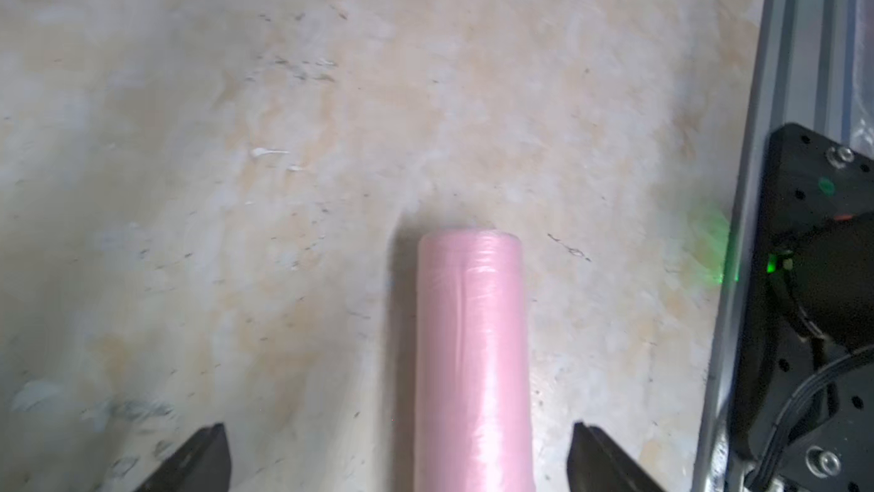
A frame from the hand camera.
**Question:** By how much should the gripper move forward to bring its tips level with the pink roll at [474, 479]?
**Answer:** roughly 3.5 centimeters

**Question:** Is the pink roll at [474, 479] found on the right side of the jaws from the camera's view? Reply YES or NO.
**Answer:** YES

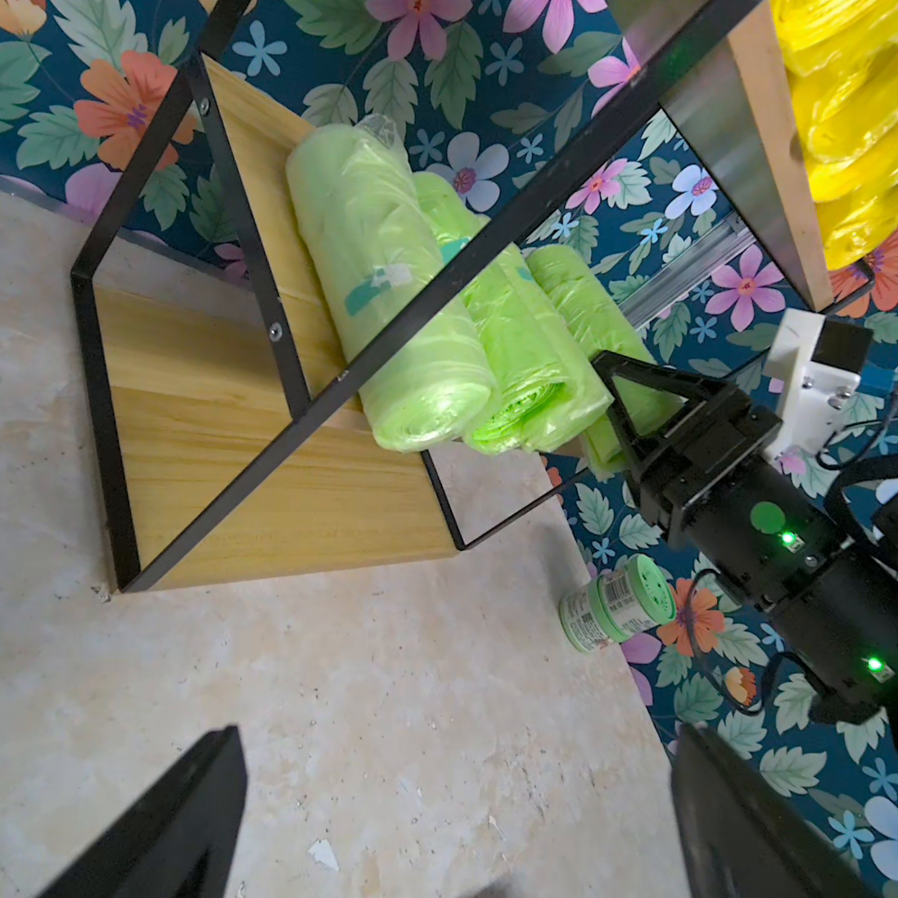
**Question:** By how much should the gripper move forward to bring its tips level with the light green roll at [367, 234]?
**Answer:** roughly 16.9 centimeters

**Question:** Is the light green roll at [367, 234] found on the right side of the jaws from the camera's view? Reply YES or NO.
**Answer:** NO

